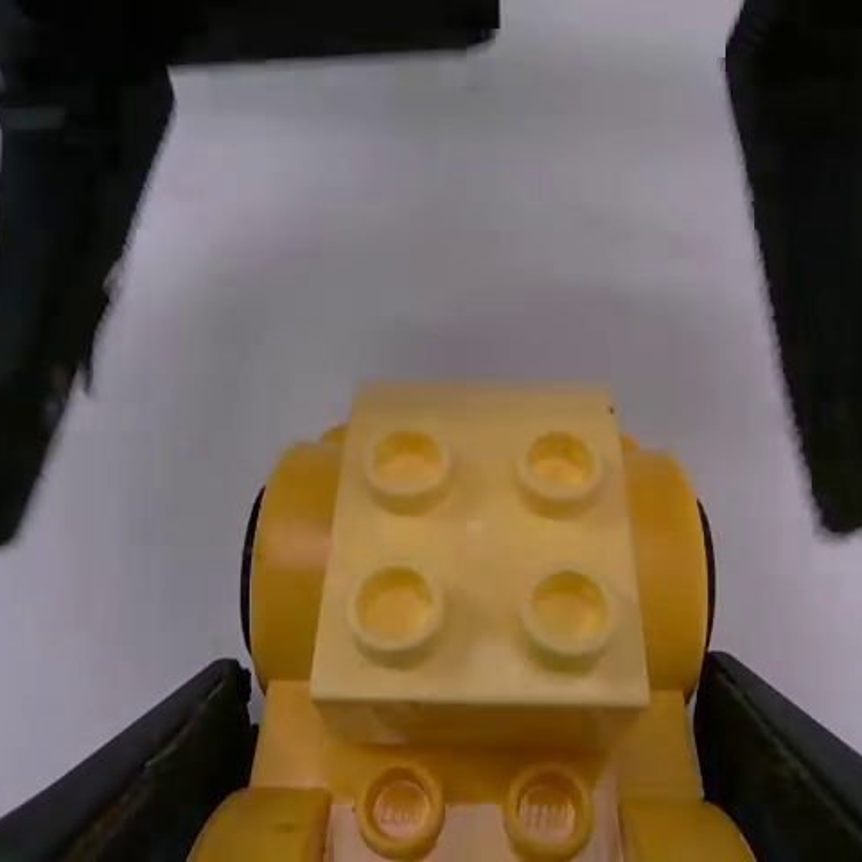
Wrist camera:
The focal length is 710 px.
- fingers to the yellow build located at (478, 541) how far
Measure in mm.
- 28 millimeters away.
